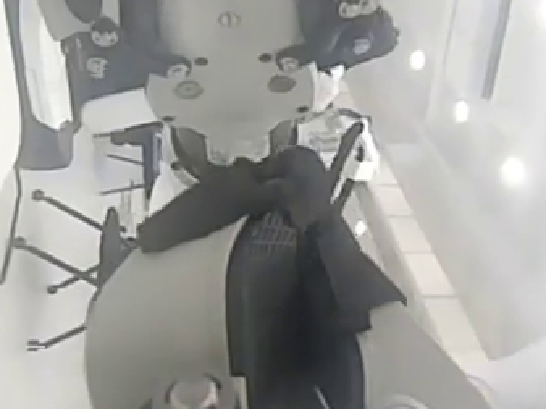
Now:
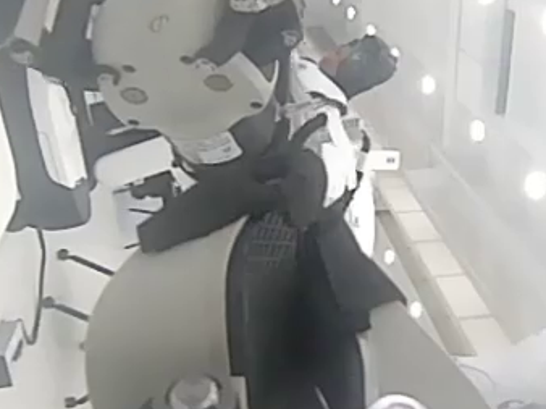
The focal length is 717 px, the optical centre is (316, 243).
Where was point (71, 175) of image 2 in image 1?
[56, 116]
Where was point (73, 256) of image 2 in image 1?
[48, 197]
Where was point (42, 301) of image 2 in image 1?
[14, 241]
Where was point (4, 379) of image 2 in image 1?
out of view
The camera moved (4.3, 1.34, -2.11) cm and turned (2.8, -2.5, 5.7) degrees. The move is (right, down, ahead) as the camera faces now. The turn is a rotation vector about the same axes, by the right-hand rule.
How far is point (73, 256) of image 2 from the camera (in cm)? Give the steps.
In image 1: (48, 197)
Lens distortion: small
Without the rotation = (48, 197) rotated by (-2.8, 2.5, -5.7) degrees = (82, 257)
Shift in x = 82 − 73 = 9 px, too small to triangulate
Estimated depth ≈ 355.6 cm
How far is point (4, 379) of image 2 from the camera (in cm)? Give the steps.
In image 1: out of view, so can't triangulate
Estimated depth ≈ 254.5 cm
